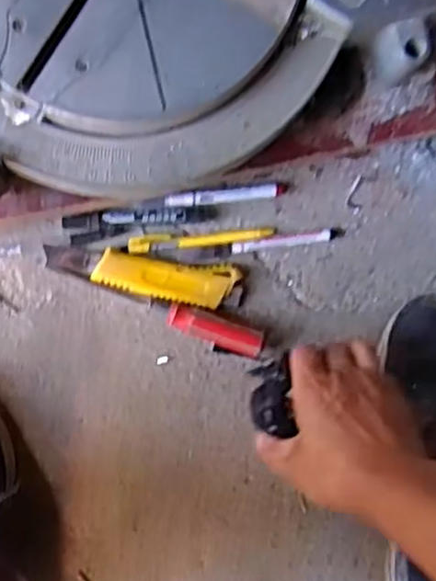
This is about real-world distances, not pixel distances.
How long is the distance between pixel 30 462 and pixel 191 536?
0.159m

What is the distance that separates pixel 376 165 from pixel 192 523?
0.363m

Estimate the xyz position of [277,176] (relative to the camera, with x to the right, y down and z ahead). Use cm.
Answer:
(5.3, -10.4, 66.4)

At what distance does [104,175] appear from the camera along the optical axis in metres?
0.558

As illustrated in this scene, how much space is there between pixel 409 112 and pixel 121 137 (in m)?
0.255

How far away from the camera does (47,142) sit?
55.3 cm

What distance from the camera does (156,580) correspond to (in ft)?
2.128

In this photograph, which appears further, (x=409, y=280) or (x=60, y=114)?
(x=409, y=280)

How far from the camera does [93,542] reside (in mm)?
637

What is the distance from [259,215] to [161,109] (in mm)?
160

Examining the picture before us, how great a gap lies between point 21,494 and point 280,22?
43.2cm

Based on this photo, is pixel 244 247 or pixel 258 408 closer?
pixel 258 408

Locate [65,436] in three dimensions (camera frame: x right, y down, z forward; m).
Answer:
(-0.135, 0.129, 0.636)

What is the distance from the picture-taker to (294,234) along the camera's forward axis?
2.171 feet

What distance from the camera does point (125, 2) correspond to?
0.538 meters

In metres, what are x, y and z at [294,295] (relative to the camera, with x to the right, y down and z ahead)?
(0.068, 0.004, 0.667)

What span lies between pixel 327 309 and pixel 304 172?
4.94 inches

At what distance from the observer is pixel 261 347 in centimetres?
64.5

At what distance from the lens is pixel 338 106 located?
2.060 ft

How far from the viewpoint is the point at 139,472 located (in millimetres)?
644

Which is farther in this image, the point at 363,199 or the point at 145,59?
the point at 363,199
